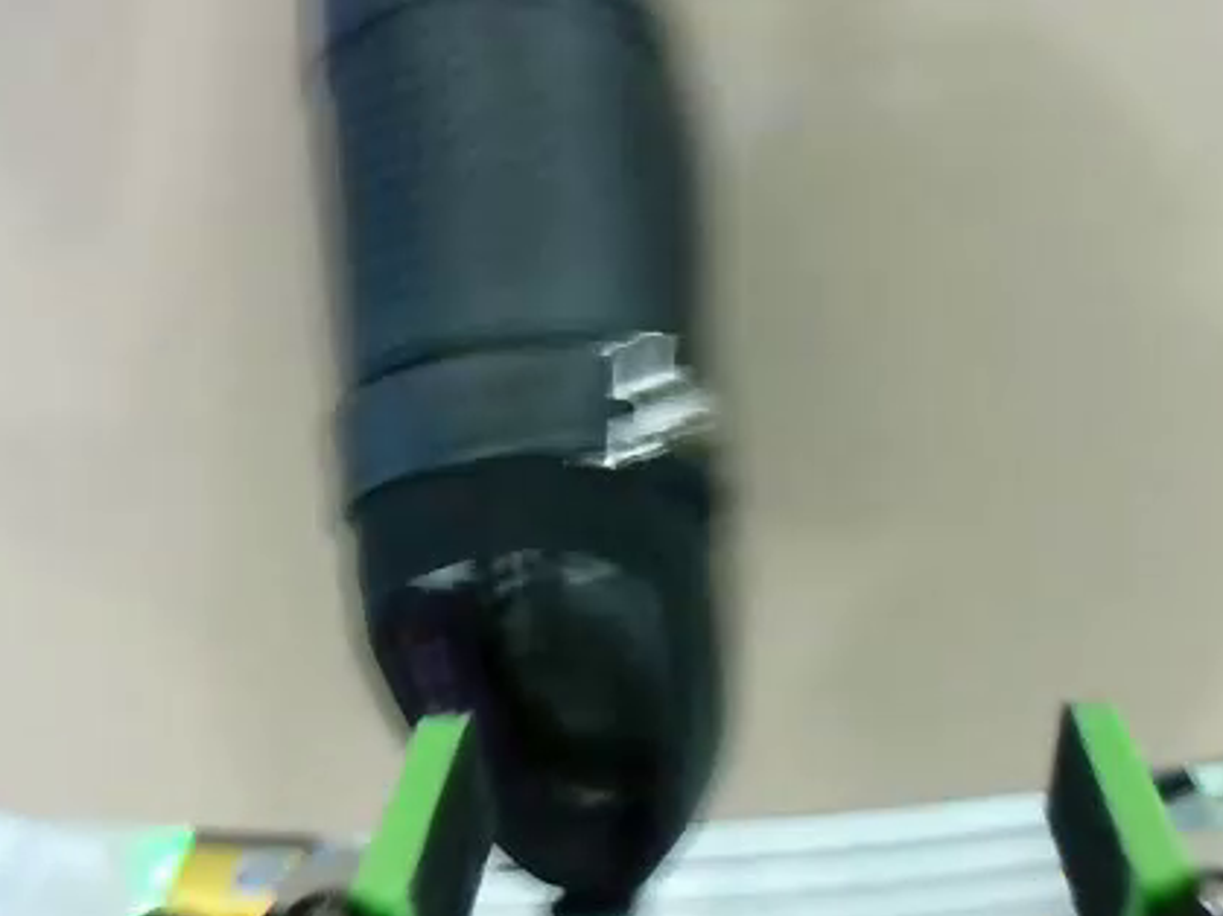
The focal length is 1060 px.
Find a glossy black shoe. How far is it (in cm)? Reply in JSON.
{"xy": [512, 164], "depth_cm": 19.9}
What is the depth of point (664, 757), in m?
0.216
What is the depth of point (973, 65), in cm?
25.1
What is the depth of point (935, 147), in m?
0.259
